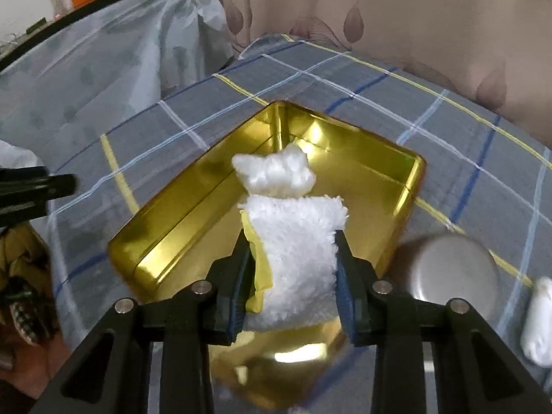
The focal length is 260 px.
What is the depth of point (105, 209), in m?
0.240
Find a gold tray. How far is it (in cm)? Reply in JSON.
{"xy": [191, 248], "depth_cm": 21.7}
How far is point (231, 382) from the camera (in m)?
0.140
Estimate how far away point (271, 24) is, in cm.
53.3
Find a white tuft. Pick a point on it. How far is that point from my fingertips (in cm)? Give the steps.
Where the fingertips would meet: at (294, 242), depth: about 12.9 cm
White tuft: at (272, 173), depth: about 23.5 cm
Forward = object depth - fingertip depth = 23.5 - 12.9 = 10.6 cm
Right of the fingertips: about -1.8 cm
Down from the fingertips: about -3.4 cm
Straight-line distance = sqrt(forward^2 + right^2 + down^2) = sqrt(10.6^2 + (-1.8)^2 + (-3.4)^2) = 11.3 cm
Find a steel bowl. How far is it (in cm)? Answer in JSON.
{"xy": [452, 265], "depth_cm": 16.0}
